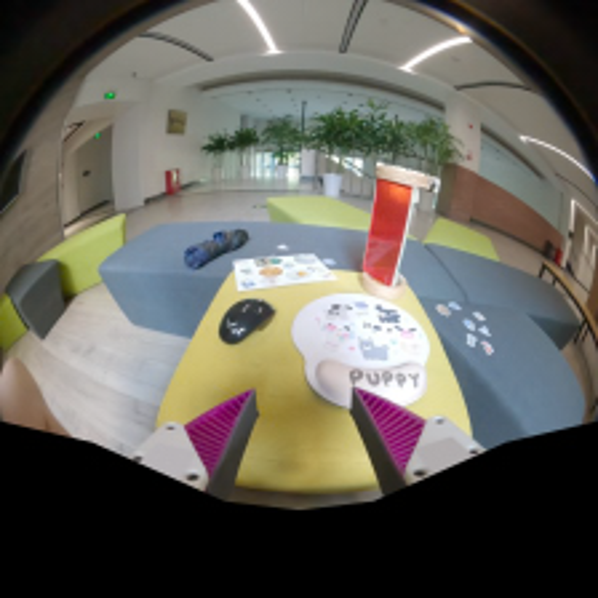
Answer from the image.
When you look at this picture and think about how far things are from the camera, which would you say is nearer, the yellow table at column 268, row 375 or the black mouse at column 246, row 319?
a: the black mouse
b: the yellow table
=> b: the yellow table
Kindly provide the distance between the black mouse at column 246, row 319 and the yellow table at column 268, row 375. No need to be exact.
=> 0.1 metres.
Is point column 177, row 140 further back in the scene than point column 303, row 145?
a: Yes
b: No
=> b: No
How far does the round white mat at column 364, row 337 lie from the point of view of this shot?
a: 0.2 metres
b: 0.3 metres
=> b: 0.3 metres
How far does the camera sit from point column 276, row 172?
a: 5.6 metres
b: 2.7 metres
=> a: 5.6 metres
depth of point column 321, row 105 relative to point column 249, row 460, how much more
a: 2.3 metres
b: 4.2 metres
=> b: 4.2 metres
Report the depth value at point column 289, row 108.
a: 7.5 metres
b: 4.7 metres
=> b: 4.7 metres
